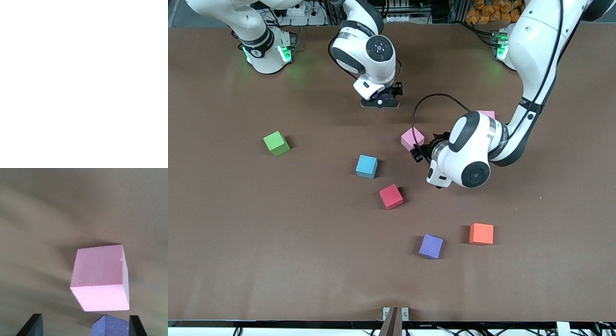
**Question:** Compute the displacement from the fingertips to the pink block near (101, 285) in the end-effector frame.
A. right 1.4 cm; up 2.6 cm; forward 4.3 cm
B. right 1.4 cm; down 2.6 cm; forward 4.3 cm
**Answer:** A. right 1.4 cm; up 2.6 cm; forward 4.3 cm

